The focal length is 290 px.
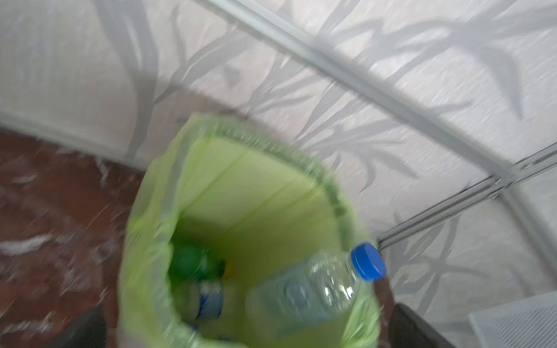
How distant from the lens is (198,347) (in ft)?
0.68

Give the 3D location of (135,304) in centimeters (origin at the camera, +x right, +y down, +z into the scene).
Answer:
(-11.4, 9.7, 22.0)

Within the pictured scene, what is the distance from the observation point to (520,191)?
28.55 inches

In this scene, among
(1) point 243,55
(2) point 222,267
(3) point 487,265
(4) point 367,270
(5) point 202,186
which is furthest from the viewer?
(3) point 487,265

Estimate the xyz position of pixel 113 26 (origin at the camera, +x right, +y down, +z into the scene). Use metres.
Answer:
(-0.251, -0.209, 0.397)

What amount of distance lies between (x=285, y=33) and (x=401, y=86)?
249 millimetres

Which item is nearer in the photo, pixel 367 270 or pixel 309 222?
pixel 367 270

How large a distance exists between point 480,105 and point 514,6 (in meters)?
0.19

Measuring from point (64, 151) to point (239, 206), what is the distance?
36.0cm

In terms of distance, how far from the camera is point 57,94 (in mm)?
470

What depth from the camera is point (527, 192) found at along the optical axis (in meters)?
0.72

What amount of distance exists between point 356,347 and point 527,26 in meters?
0.52

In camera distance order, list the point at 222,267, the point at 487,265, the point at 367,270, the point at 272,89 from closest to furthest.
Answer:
the point at 367,270 < the point at 272,89 < the point at 222,267 < the point at 487,265

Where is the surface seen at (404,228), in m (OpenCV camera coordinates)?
(0.383, 0.156, 0.946)

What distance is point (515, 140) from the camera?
2.264 feet

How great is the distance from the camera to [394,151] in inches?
27.09

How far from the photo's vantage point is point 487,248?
2.527 ft

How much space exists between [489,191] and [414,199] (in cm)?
16.6

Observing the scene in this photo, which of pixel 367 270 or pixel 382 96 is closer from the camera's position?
pixel 367 270

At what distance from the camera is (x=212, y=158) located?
1.245 feet

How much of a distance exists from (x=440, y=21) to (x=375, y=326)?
0.42 meters

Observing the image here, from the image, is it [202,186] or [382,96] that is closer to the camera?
[202,186]

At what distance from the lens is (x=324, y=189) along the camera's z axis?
42.4cm
